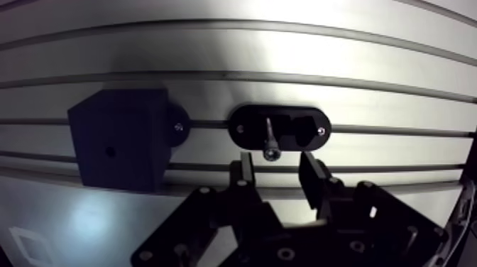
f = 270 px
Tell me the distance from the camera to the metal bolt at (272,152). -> 0.228 metres from the camera.
